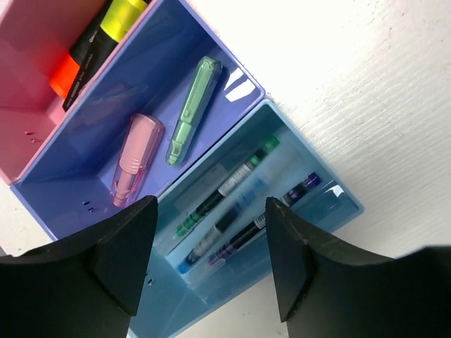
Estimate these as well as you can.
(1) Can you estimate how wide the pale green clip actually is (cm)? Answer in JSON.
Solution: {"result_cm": 1.5}
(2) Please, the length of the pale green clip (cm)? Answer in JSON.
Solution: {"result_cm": 8.4}
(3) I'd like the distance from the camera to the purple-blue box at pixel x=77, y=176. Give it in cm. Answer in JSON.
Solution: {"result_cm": 23.3}
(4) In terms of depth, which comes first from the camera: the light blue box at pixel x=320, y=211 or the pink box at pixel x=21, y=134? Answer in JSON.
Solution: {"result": "light blue box"}
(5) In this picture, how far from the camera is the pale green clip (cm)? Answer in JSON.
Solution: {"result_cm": 19.6}
